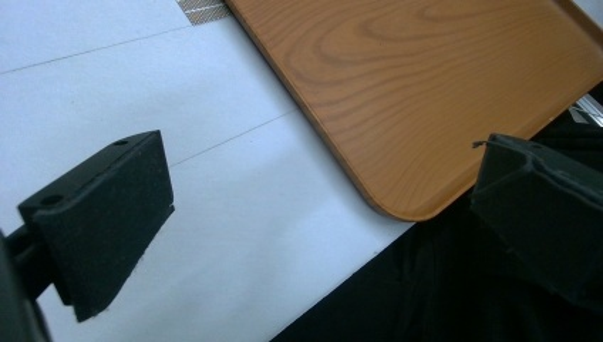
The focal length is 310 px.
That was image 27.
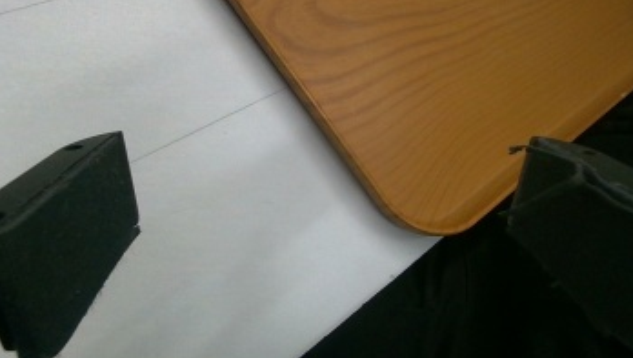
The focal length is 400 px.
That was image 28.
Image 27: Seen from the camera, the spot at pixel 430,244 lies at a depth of 25 cm.
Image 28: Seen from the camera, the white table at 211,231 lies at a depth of 17 cm.
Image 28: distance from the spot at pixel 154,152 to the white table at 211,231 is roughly 4 cm
